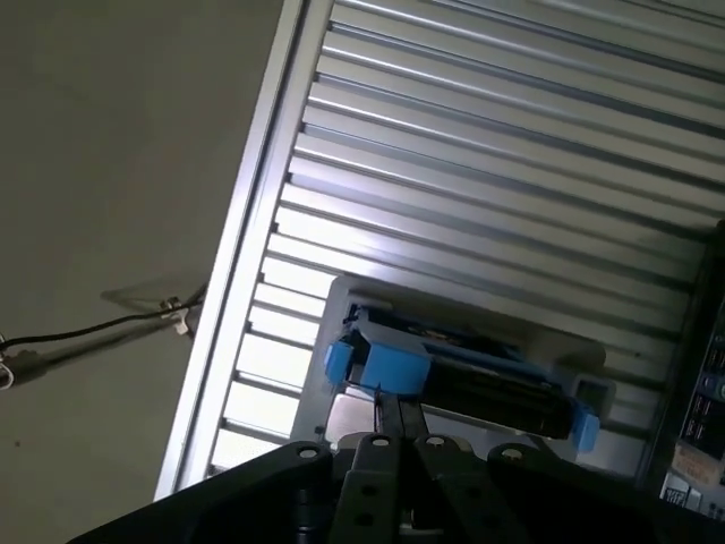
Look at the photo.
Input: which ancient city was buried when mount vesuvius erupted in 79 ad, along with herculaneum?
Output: pompeii
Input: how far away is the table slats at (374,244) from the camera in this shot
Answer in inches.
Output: 13.5 in
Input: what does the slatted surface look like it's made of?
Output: it looks like silvery metal, maybe aluminium.
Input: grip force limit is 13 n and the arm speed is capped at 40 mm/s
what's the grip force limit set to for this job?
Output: the grip force limit is 13 n.
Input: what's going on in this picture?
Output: a dark gripper is reaching toward a black and blue device sitting on a grey plate, on top of a shiny slatted metal surface.
